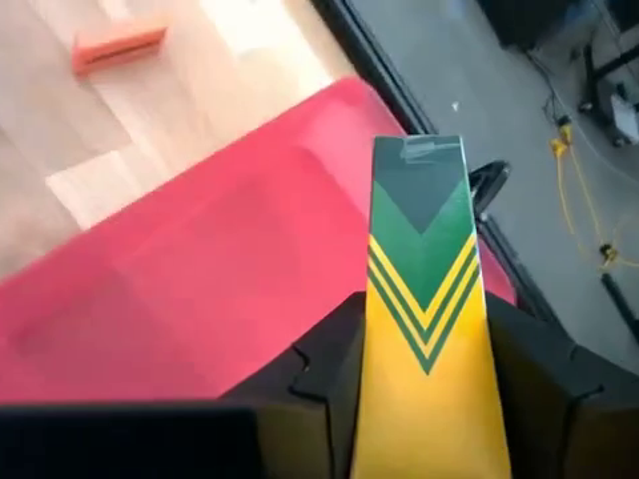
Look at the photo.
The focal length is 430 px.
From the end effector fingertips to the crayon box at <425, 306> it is 0.8 inches.
